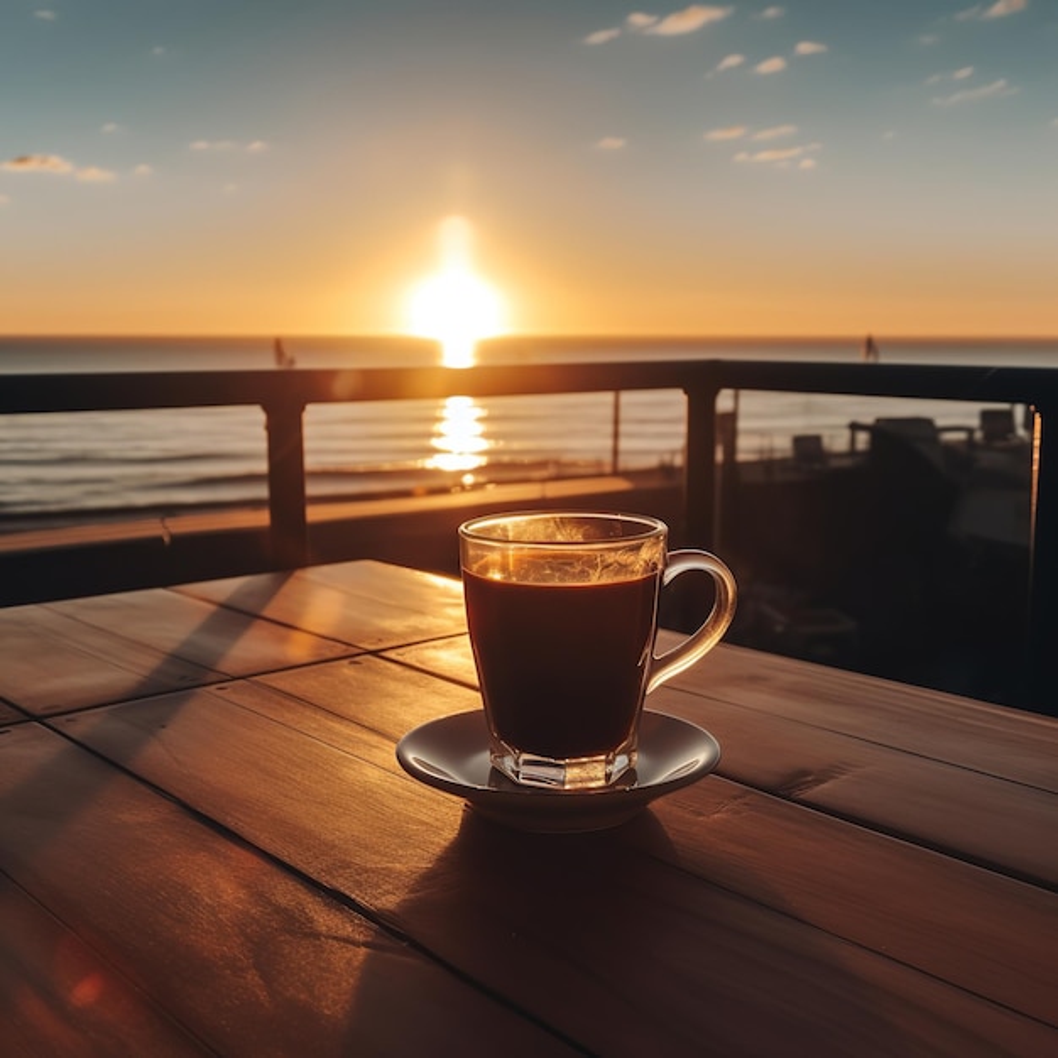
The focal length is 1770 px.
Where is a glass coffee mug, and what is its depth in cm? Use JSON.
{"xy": [575, 636], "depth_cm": 73.2}
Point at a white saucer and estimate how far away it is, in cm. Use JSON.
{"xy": [556, 808], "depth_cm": 68.5}
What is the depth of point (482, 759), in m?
0.764
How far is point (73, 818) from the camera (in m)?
0.721
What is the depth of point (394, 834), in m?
0.702
